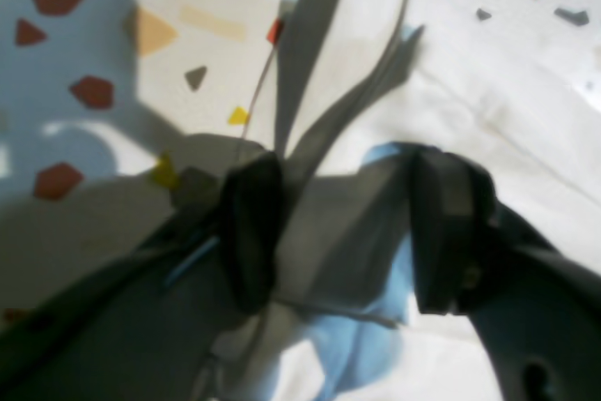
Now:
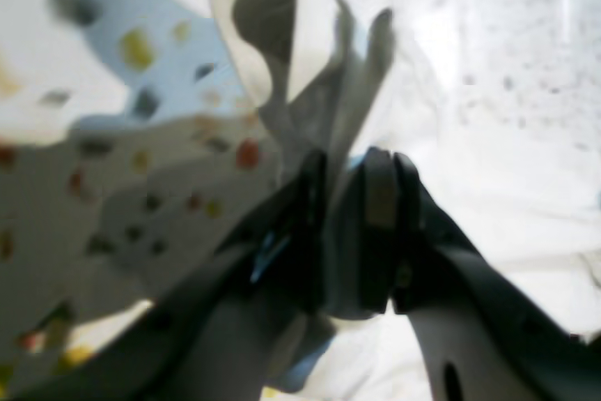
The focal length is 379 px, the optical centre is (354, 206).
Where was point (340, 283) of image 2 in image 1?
moved
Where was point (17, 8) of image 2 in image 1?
out of view
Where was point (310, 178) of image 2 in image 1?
on the gripper
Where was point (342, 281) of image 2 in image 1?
moved
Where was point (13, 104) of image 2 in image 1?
out of view
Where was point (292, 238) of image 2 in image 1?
on the gripper
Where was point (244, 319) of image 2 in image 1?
on the gripper
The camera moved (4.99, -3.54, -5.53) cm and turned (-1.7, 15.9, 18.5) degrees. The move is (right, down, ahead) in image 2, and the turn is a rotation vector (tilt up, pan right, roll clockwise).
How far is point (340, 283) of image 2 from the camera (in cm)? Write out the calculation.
Same point in image 1: it moved, so can't triangulate
Estimated depth ≈ 10.1 cm
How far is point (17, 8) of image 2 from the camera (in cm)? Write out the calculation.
Same point in image 1: out of view, so can't triangulate
Estimated depth ≈ 13.0 cm
